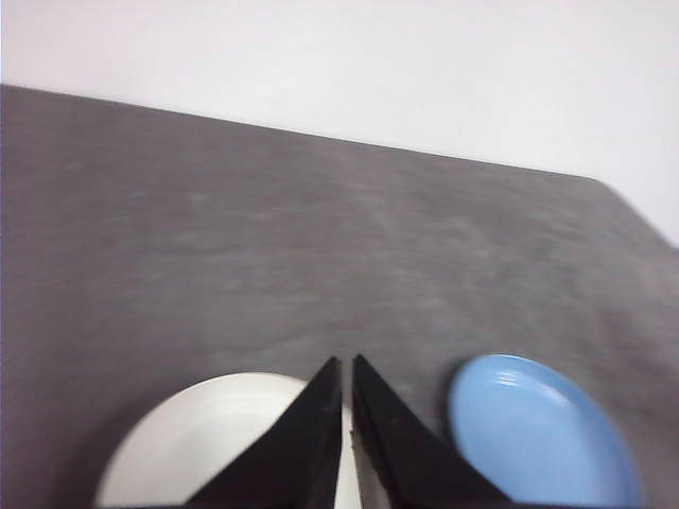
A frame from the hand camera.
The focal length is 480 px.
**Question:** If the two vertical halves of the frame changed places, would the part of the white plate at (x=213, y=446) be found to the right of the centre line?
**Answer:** yes

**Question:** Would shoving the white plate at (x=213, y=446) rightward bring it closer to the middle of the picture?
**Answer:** yes

